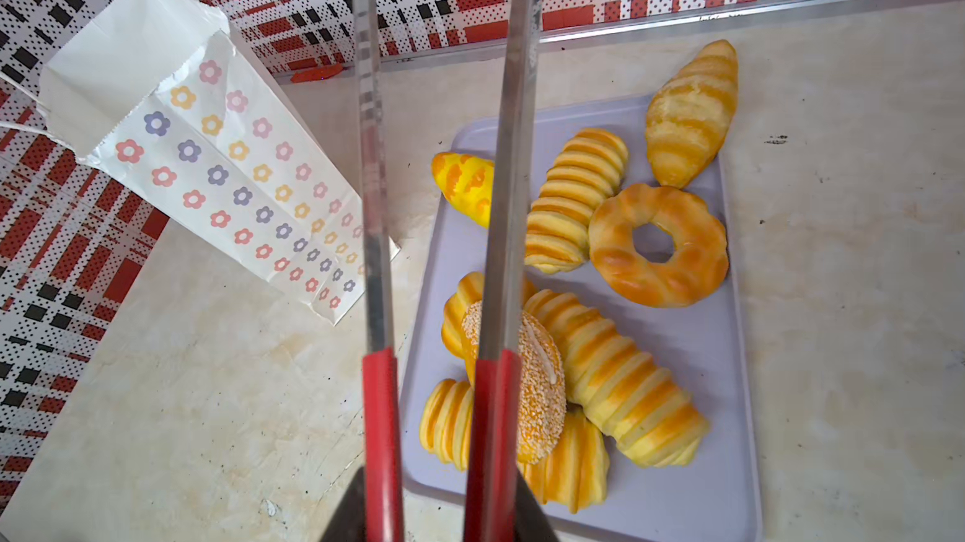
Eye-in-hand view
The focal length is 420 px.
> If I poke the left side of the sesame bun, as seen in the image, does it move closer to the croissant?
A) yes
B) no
A) yes
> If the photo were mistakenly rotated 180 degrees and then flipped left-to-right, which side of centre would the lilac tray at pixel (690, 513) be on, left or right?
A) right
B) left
A) right
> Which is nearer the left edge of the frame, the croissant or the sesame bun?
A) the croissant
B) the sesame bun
B) the sesame bun
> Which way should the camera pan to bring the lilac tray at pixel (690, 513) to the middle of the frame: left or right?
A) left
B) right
B) right
